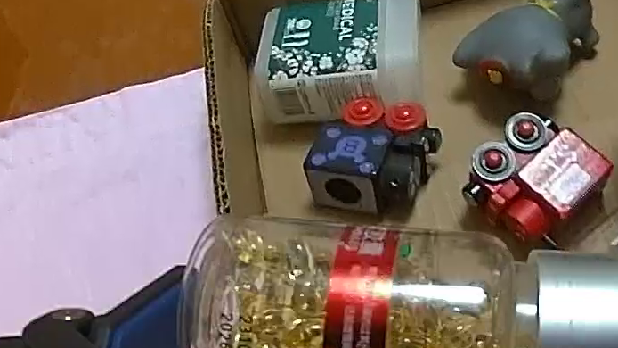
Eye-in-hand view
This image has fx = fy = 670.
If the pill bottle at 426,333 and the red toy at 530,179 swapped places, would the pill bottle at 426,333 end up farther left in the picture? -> no
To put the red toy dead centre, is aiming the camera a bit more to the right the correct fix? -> yes
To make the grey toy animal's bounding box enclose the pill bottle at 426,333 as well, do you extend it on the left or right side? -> left
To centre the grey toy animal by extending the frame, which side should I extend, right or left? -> right
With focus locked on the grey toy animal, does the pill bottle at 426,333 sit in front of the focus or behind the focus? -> in front of the focus
